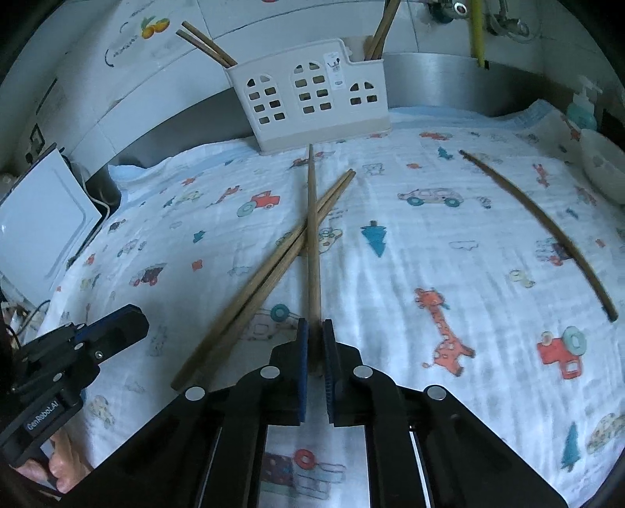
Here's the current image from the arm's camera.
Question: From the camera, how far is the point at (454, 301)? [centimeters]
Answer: 11.8

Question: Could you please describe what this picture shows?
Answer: A black gripper holds a thin wooden stick over a printed cloth, with more sticks lying around and a white perforated basket behind them.

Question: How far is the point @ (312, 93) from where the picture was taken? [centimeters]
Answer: 24.1

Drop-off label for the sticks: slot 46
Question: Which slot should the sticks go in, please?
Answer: The sticks should go in slot 46.

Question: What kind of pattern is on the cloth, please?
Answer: It has a print of little vehicles, trees and animals such as a giraffe.

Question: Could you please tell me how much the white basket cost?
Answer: Sorry, the photo can't tell me that.

